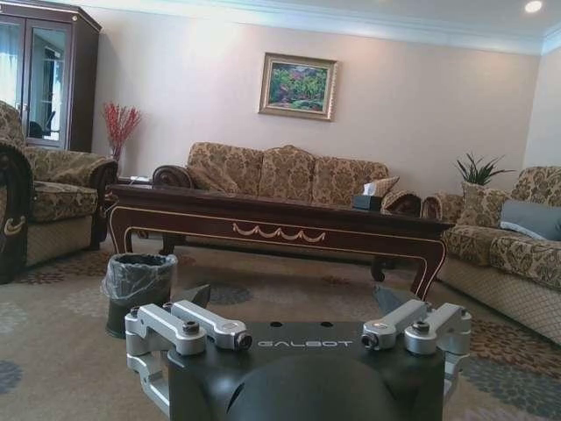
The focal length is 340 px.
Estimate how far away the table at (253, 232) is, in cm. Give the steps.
Real size ≈ 161.5 cm
Edge pixels: (111, 210), (443, 262)
Size in pixels = √((443 - 111)² + (262 - 210)²) = 336 px
Depth = focal length · real size / size in pixels = 340 · 161.5 / 336 = 163.4 cm
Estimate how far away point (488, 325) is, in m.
1.690
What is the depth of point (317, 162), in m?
3.427
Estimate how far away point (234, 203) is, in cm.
161.2
